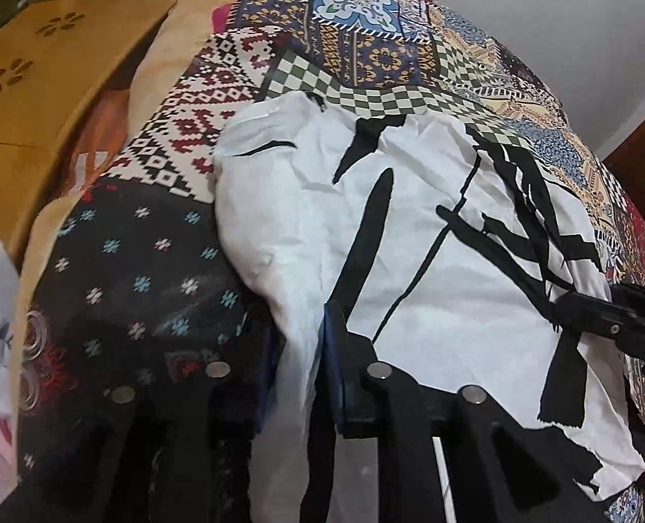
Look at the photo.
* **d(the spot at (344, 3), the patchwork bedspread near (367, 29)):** 6 cm
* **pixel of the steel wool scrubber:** No steel wool scrubber in this image
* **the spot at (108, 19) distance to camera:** 25 cm
